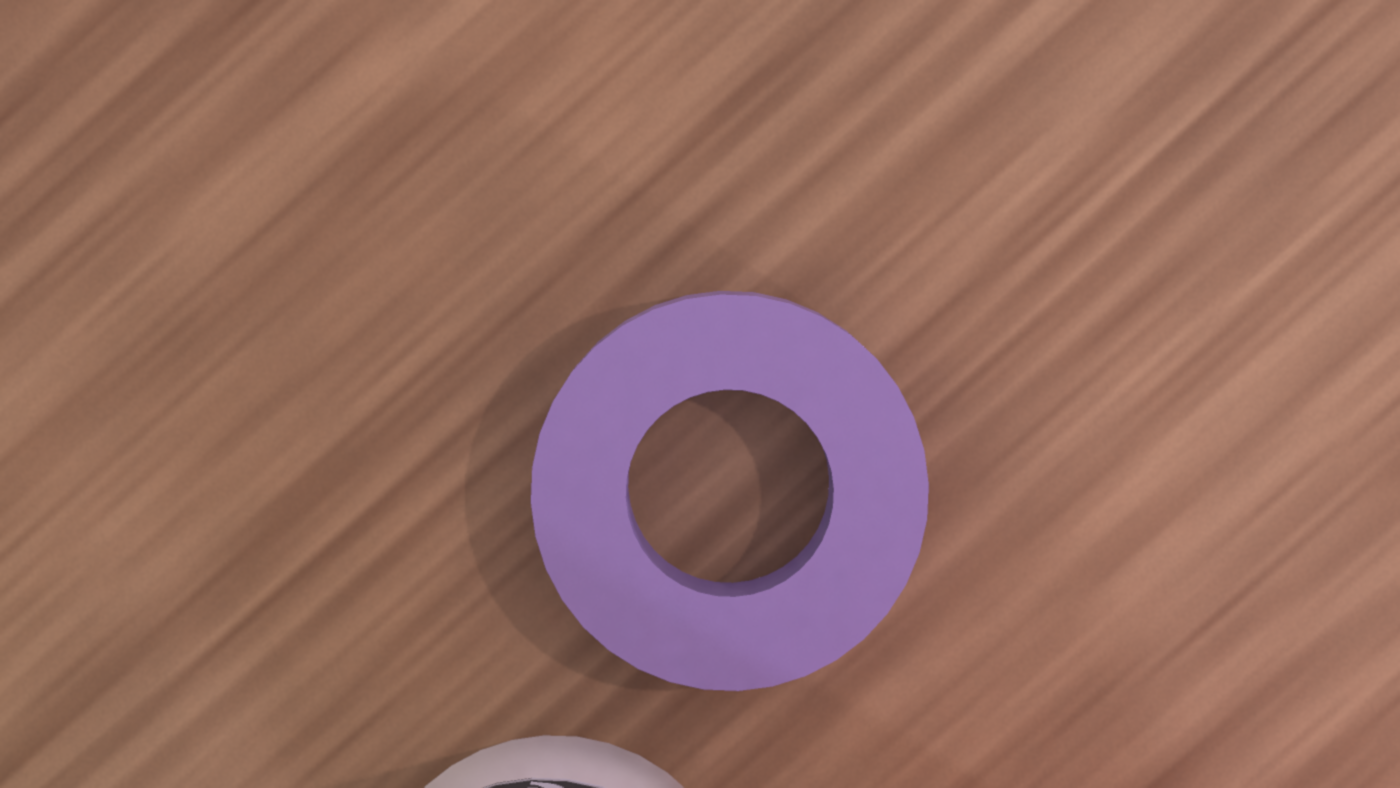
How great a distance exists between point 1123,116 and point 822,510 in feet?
0.257

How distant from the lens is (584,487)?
0.531 meters

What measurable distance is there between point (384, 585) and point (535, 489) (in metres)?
0.036

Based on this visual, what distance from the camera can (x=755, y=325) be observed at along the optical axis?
530mm

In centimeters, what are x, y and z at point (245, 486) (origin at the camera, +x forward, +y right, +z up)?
(55.1, -7.2, -1.5)

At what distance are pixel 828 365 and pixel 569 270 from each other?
0.047 metres

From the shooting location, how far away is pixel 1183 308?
549 millimetres

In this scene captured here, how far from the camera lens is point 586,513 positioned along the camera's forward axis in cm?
53.2

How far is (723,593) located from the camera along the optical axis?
536 mm

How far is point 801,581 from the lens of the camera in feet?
1.747

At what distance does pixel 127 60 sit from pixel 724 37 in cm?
9.4

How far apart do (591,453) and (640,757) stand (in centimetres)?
5.3

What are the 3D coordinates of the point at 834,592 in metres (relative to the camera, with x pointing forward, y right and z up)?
(0.532, 0.021, -0.031)

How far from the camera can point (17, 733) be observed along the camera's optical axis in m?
0.553

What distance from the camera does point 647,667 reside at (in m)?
0.533

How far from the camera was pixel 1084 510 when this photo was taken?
1.807 ft

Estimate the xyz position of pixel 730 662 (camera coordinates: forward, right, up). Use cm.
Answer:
(53.3, 0.5, -4.1)
